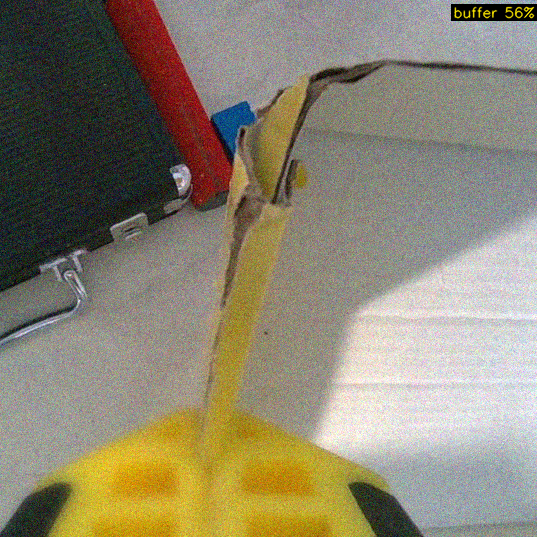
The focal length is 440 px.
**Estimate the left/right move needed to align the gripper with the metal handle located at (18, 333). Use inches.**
For the metal handle located at (18, 333): 5.3 inches to the left.

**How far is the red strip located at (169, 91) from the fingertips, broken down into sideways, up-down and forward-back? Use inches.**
Roughly 1.1 inches to the left, 1.9 inches up and 11.3 inches forward.

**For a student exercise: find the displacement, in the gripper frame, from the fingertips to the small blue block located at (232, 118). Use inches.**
Travel 0.8 inches to the right, 1.2 inches up and 11.3 inches forward.

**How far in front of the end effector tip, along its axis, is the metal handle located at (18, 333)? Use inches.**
Around 7.6 inches forward.

